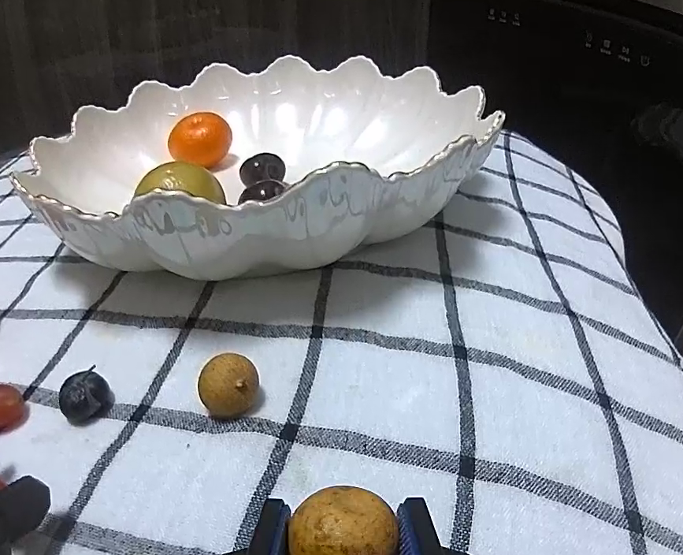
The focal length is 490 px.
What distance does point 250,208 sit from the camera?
0.571ft

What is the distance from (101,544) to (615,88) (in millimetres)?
585

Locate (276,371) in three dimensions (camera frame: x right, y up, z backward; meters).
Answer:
(-0.026, -0.037, -0.187)

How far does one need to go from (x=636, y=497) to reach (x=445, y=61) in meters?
0.770

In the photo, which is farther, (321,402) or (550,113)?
(550,113)

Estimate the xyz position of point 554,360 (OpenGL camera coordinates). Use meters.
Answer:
(0.088, -0.031, -0.186)

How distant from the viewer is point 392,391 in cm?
17.6

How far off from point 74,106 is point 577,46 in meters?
0.720

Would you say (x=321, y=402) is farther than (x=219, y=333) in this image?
No

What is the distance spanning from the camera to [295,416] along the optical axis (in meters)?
0.168

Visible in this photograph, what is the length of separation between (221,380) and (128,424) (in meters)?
0.043

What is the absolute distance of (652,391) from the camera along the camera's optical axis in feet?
0.551

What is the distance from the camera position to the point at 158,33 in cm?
66.4

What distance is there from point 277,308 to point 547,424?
0.126 metres

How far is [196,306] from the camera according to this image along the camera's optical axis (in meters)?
0.225

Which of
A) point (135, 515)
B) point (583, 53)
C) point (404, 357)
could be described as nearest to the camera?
point (135, 515)

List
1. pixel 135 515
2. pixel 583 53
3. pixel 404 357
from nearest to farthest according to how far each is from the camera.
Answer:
pixel 135 515 < pixel 404 357 < pixel 583 53

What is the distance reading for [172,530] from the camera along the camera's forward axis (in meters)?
0.128

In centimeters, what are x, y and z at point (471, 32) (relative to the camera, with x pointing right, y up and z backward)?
(19.3, 38.7, -66.6)

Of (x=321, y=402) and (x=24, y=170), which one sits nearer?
(x=321, y=402)

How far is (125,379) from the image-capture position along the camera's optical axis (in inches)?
7.27

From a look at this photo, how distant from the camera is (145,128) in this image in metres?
0.352

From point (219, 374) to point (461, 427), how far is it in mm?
87
